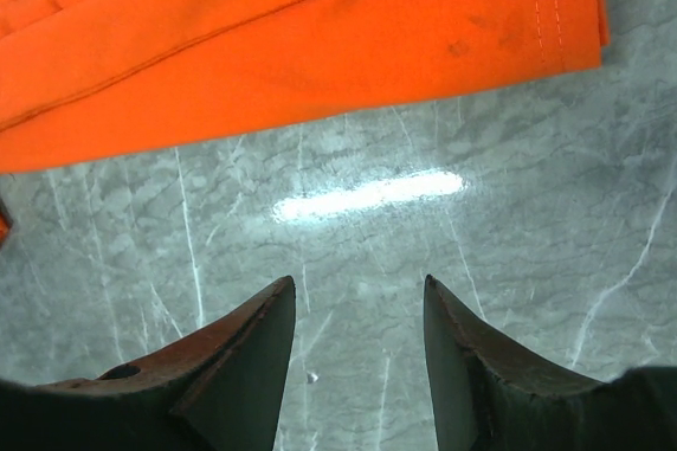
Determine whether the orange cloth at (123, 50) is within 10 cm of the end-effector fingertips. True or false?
False
